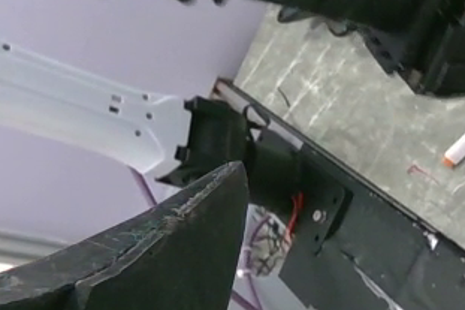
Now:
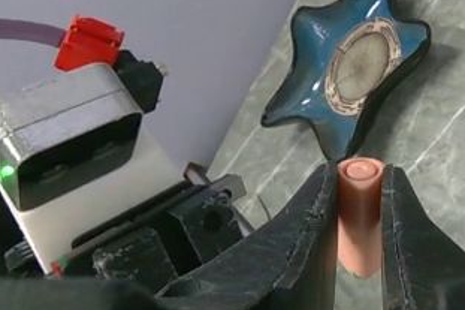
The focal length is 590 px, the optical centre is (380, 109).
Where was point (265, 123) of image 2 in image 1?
[282, 19]
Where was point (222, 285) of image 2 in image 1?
on the gripper
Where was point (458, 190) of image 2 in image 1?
hidden
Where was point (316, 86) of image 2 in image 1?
out of view
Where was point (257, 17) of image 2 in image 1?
out of view
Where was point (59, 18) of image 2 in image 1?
out of view
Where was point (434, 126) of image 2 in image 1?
out of view
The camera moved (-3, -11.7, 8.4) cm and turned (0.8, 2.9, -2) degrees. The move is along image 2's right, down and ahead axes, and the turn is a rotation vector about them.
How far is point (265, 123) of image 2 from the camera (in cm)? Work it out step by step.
Match in image 1: (282, 19)
Lens distortion: small
Without the rotation = (282, 19) rotated by (-0.8, -2.9, 2) degrees = (254, 23)
Parallax in y = 23 − 123 = -100 px
Pixels from centre = 23 − 109 = -86 px
Depth = (focal length × move down − pixels from centre × move ahead) ÷ parallax = (590 × (-11.7) − (-86) × 8.4) ÷ (-100) = (-6903 − (-722.4)) ÷ (-100) = -6180.6 ÷ (-100) = 61.8 cm
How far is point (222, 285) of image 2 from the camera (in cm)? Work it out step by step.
Match in image 1: it moves with the camera, so can't triangulate
Estimated depth ≈ 7.6 cm
